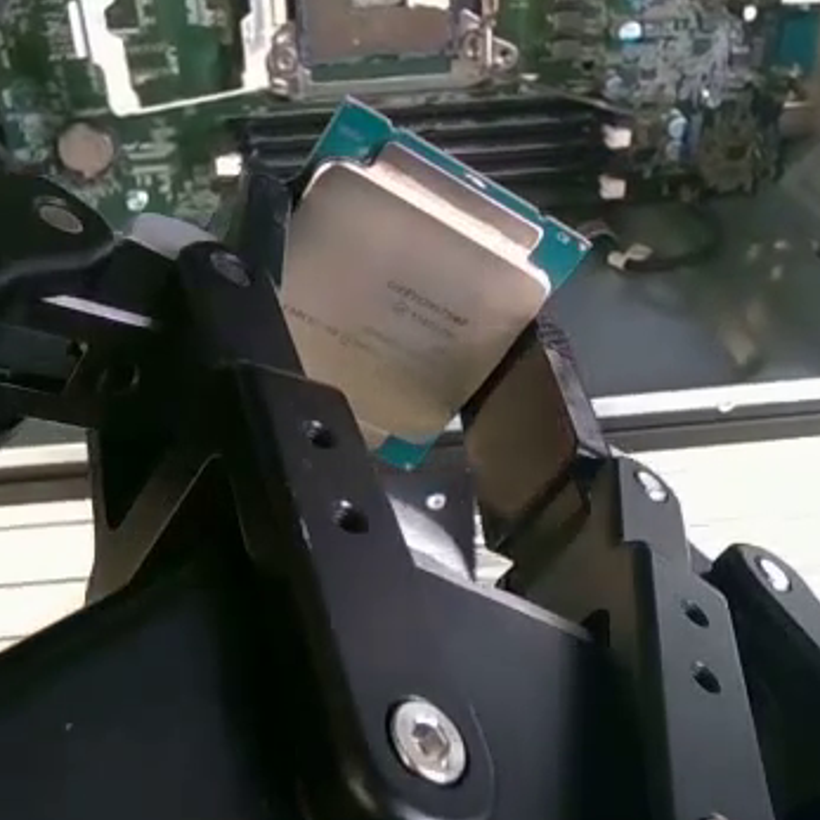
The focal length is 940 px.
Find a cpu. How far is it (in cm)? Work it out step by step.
Pixel: (402, 298)
Edge pixels: (295, 191), (500, 358)
Apparent size = √((500 - 295)² + (358 - 191)²) = 264 px
Actual size ≈ 4.1 cm
Depth = focal length × actual size / apparent size = 940 × 4.1 / 264 = 14.6 cm
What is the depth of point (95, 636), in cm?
6.8
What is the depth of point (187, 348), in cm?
10.2
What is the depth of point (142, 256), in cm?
11.6
